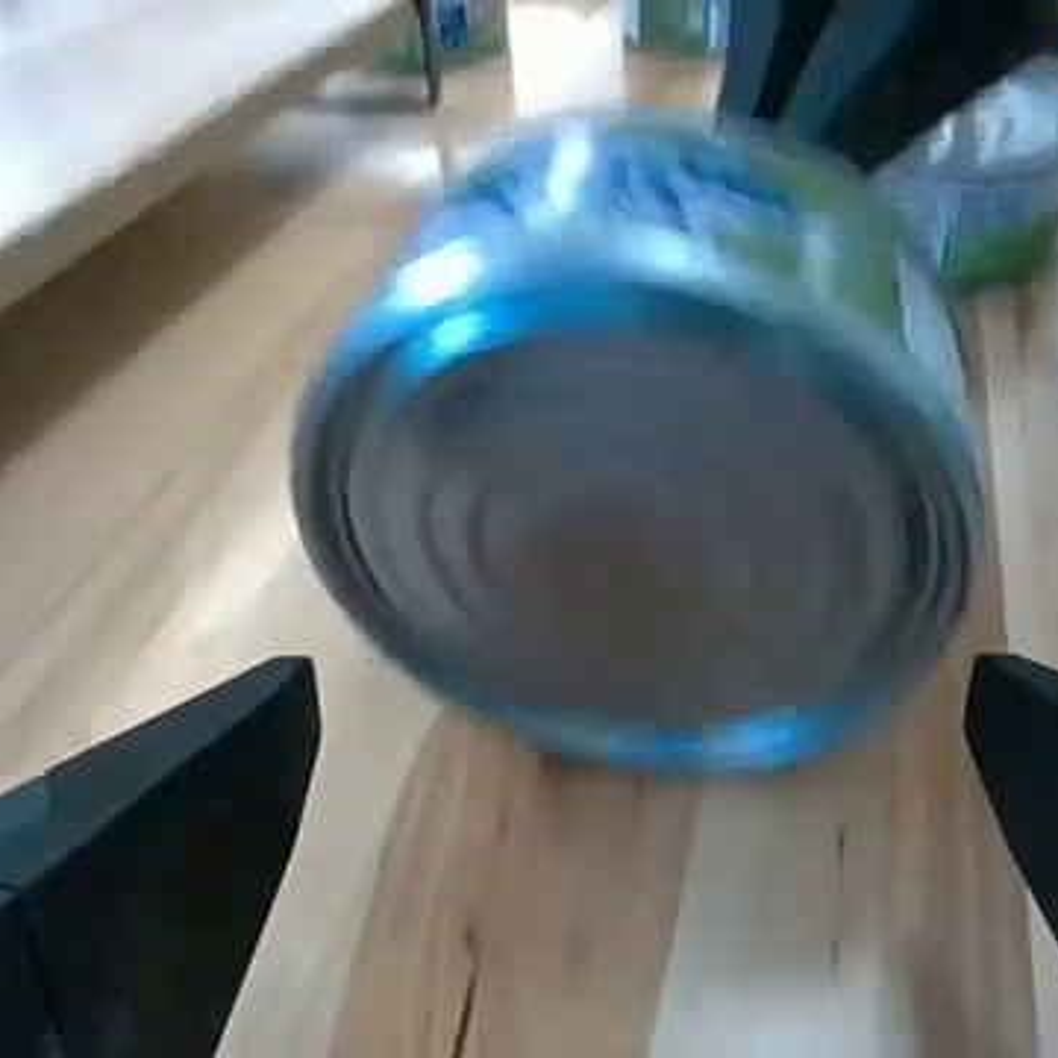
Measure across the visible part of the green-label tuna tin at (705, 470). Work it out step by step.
Actual size ≈ 7.4 cm
Edge pixels: (395, 273), (953, 628)
Size in the image = √((953 - 395)² + (628 - 273)²) = 661 px
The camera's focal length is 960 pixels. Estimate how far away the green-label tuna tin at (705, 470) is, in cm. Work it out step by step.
Depth = focal length × actual size / size in the image = 960 × 7.4 / 661 = 10.7 cm
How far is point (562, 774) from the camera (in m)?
0.145
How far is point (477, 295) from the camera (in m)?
0.095
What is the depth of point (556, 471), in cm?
10.6
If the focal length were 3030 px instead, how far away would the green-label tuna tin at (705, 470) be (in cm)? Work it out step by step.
Depth = focal length × actual size / size in the image = 3030 × 7.4 / 661 = 33.9 cm
